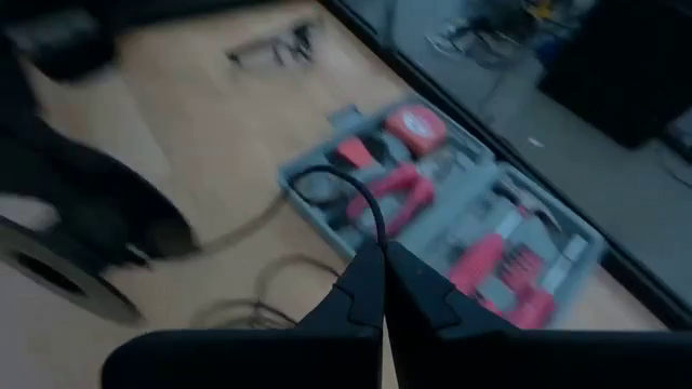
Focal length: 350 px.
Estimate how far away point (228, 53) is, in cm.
40.5
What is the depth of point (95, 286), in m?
0.12
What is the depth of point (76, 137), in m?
0.32
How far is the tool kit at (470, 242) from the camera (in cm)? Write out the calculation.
True span ~ 25.0 cm
Opposite edges: (332, 138), (560, 311)
Span in the image = sqrt((560 - 332)**2 + (311 - 138)**2) = 286 px
Distance = focal length * true span / span in the image = 350 * 25.0 / 286 = 30.6 cm
